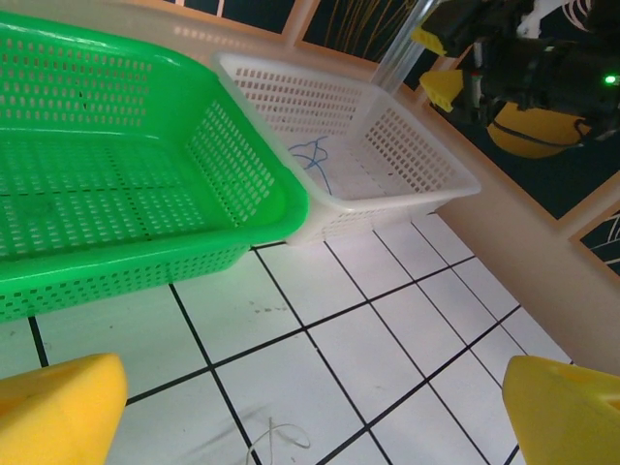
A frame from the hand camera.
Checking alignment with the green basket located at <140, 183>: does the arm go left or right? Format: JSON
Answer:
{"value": "left"}
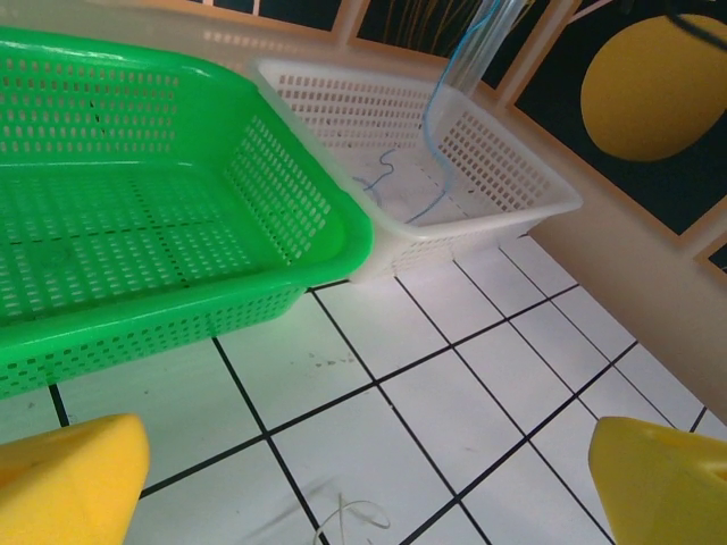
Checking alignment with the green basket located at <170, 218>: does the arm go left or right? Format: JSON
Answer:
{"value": "left"}
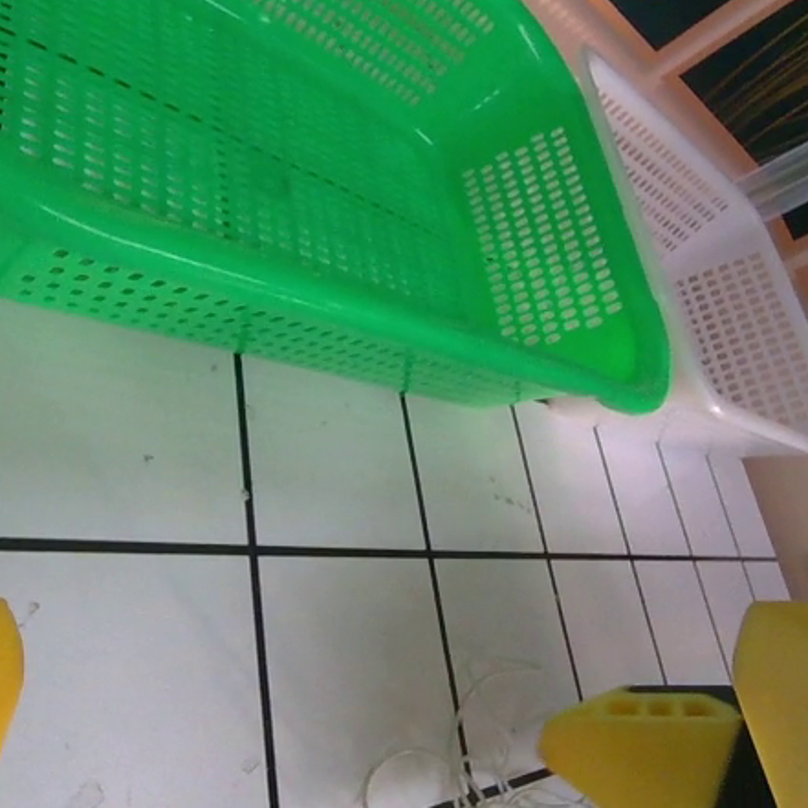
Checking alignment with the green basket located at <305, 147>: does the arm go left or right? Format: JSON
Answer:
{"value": "left"}
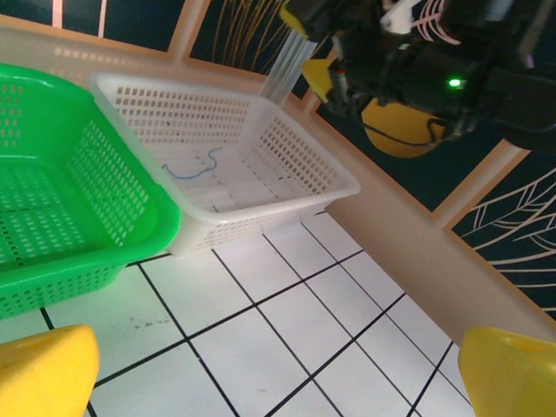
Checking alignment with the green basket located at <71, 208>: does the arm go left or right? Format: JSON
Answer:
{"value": "left"}
